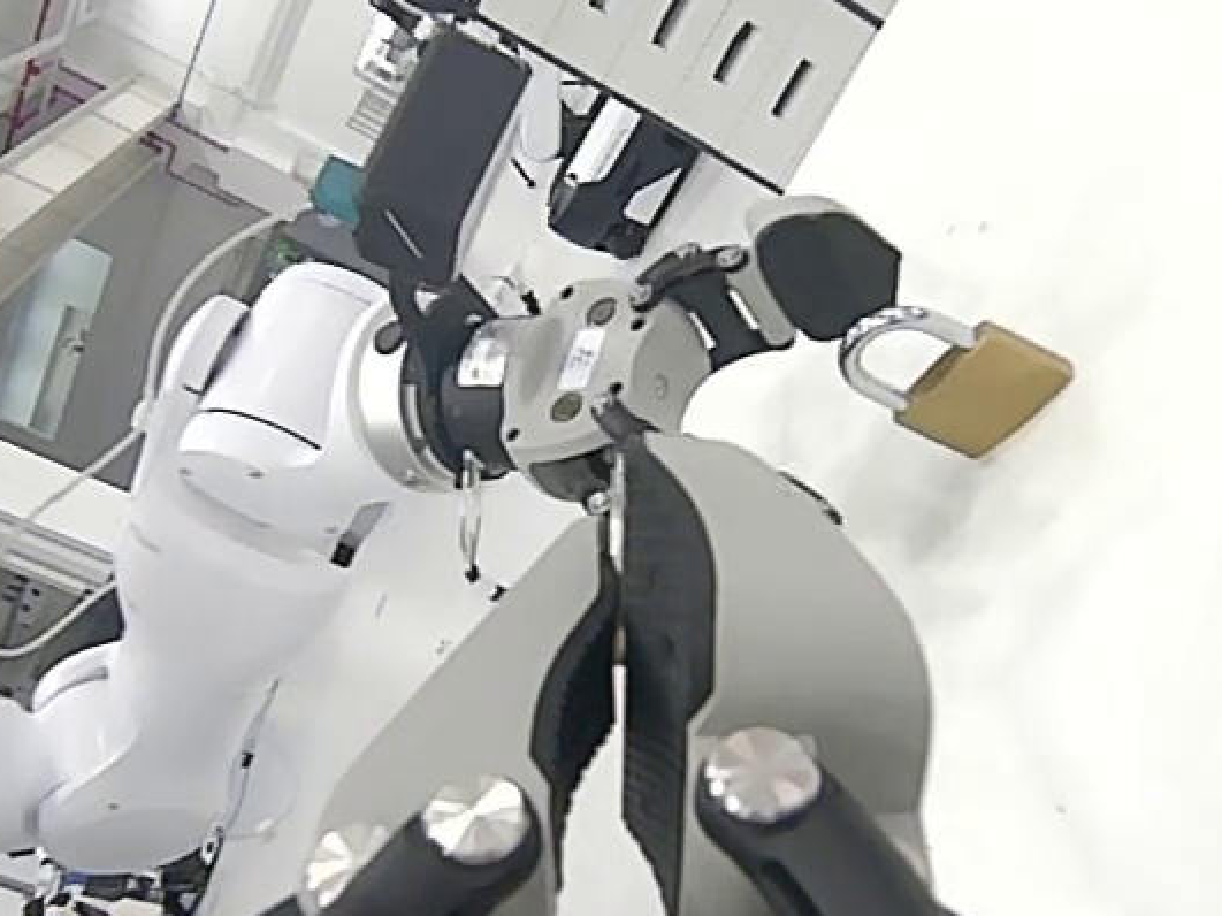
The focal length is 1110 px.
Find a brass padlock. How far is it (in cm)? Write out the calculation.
Position in the image: (988, 380)
Opposite edges: (920, 434), (974, 327)
Size in pixels = √((974 − 920)² + (434 − 327)²) = 120 px
Actual size ≈ 3.7 cm
Depth = focal length × actual size / size in pixels = 1110 × 3.7 / 120 = 34.2 cm
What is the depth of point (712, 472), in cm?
11.5
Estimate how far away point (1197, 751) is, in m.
0.229
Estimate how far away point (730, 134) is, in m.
2.130
